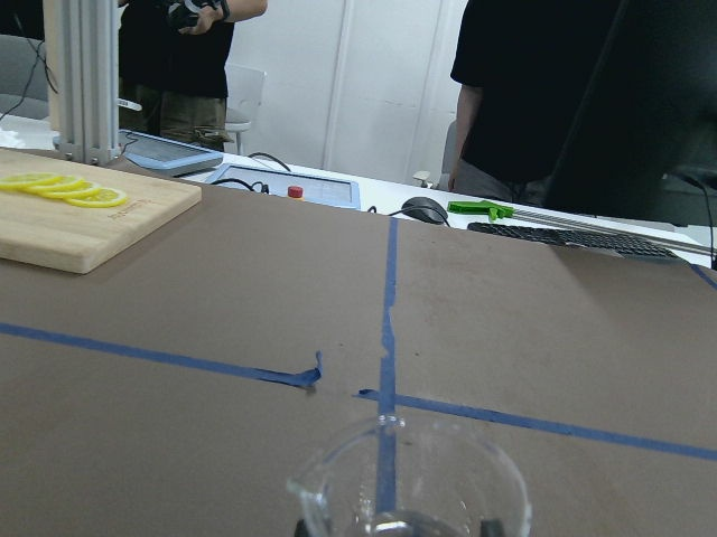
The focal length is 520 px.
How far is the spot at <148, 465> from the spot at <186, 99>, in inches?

63.1

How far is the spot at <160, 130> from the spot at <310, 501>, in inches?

65.2

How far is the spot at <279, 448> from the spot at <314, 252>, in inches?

11.2

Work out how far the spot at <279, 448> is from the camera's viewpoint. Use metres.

0.266

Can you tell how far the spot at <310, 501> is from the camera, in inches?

9.3

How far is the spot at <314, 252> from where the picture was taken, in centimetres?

52.8

